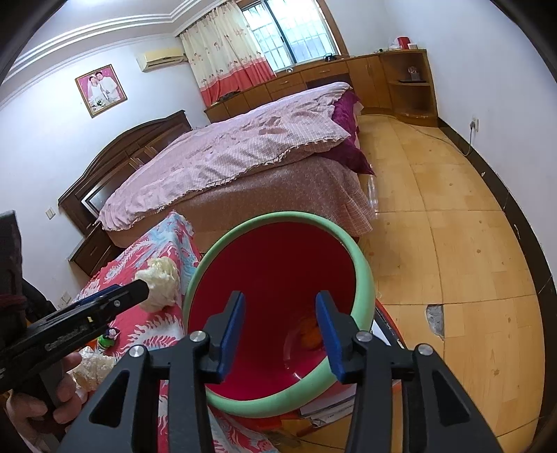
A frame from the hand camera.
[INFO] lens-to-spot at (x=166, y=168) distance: 1486 millimeters.
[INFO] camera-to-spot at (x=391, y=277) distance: 710 millimeters.
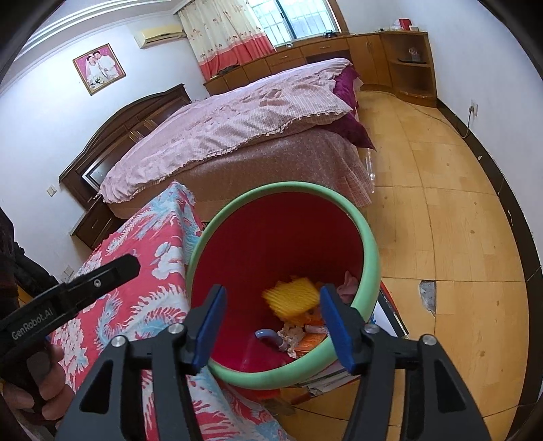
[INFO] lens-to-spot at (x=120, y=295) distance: 237 millimeters.
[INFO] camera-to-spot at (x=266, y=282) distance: 392 millimeters.
